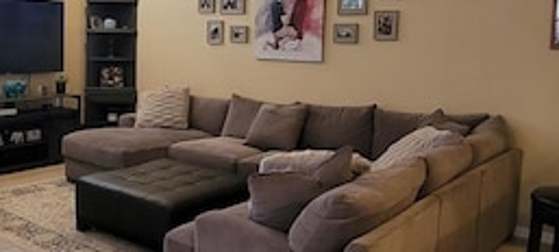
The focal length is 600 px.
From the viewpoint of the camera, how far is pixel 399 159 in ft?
10.7

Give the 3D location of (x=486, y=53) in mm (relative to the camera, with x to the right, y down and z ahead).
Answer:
(1392, -520, 4511)

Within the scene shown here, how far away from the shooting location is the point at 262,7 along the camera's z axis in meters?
5.44

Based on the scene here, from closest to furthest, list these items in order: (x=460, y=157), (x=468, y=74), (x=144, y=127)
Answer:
(x=460, y=157)
(x=468, y=74)
(x=144, y=127)

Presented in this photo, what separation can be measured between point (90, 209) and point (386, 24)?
2.66 metres

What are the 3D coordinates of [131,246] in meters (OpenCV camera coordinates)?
(-0.96, 0.77, 3.76)

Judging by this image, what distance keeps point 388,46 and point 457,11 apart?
57 centimetres

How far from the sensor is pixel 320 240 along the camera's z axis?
93.0 inches

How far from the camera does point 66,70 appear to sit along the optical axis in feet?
20.3

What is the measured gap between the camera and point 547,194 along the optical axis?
3.04 m

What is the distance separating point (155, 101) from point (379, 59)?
2.14 meters

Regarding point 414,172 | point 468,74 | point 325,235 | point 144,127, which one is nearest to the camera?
point 325,235

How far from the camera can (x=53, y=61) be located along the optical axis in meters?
5.93

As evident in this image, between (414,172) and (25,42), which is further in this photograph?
(25,42)

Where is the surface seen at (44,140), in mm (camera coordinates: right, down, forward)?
(-2374, 148, 5710)

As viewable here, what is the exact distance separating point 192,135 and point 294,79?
41.5 inches

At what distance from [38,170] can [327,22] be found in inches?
121

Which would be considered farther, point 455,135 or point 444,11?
point 444,11

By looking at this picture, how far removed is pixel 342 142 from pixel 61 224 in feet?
7.34

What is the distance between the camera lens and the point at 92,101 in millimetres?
6243

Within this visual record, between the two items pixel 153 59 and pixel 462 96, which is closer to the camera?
pixel 462 96

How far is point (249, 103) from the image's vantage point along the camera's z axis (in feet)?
18.0

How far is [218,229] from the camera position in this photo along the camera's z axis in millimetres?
2655
